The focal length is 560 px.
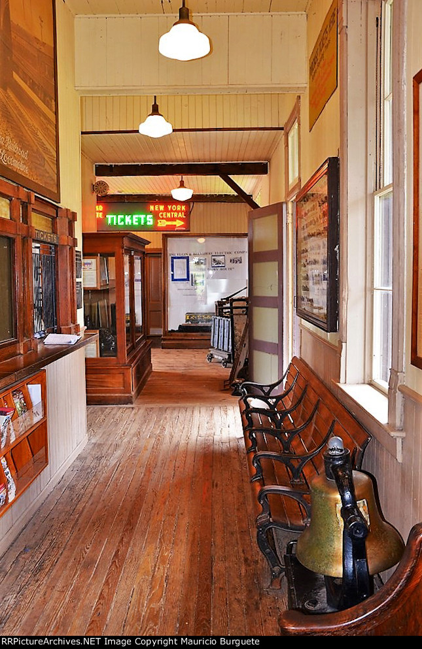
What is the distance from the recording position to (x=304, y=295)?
4602 millimetres

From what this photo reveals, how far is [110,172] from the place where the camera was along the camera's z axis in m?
8.86

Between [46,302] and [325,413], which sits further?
[46,302]

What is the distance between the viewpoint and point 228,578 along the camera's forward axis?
2.95 meters

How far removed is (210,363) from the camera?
10609 millimetres

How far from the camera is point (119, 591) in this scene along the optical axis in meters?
2.80

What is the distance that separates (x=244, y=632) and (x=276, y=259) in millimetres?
4616

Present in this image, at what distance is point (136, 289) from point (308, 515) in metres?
5.84

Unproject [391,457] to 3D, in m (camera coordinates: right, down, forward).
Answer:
(0.81, 0.60, 2.50)

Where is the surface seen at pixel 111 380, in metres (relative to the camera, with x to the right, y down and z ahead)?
(-1.27, 0.72, 7.12)

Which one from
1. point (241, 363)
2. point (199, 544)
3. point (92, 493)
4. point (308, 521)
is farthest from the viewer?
point (241, 363)

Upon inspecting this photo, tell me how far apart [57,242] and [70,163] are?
2.96 ft

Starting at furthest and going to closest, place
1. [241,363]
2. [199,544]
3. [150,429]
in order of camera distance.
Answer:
1. [241,363]
2. [150,429]
3. [199,544]

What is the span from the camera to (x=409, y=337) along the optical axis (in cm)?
219

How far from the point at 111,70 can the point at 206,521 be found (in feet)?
12.6

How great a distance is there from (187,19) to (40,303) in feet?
7.51

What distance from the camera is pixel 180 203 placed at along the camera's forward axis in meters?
9.63

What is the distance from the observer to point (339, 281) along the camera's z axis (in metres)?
3.38

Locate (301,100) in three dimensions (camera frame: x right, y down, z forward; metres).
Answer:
(0.86, -2.13, 5.27)

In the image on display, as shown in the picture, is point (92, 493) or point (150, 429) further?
point (150, 429)

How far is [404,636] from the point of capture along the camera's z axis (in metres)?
1.40

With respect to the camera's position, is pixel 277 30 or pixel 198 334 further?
pixel 198 334

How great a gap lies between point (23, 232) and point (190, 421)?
3217 millimetres
